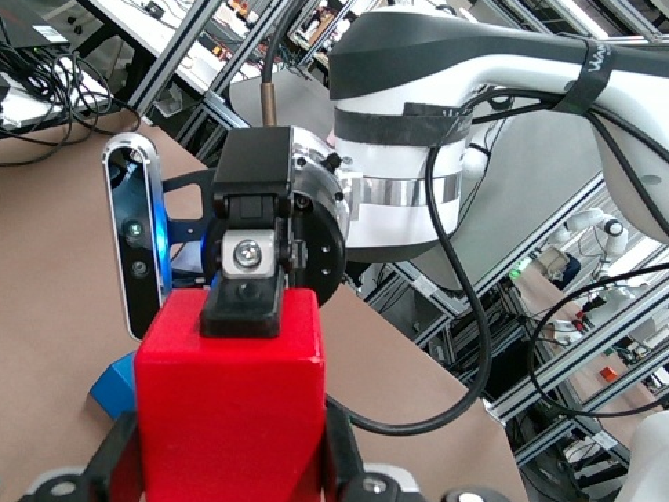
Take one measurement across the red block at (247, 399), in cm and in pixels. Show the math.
Real size: about 4.7 cm
Edge pixels: (137, 399), (323, 399)
Size in pixels = 323 - 137 = 186 px
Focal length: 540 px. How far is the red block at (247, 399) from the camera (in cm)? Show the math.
Distance from the camera = focal length * real size / size in pixels = 540 * 4.7 / 186 = 13.6 cm
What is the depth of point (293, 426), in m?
0.135
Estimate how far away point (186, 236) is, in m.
0.284
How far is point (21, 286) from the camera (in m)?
0.650
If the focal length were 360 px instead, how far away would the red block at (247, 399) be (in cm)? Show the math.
Distance from the camera = focal length * real size / size in pixels = 360 * 4.7 / 186 = 9.1 cm
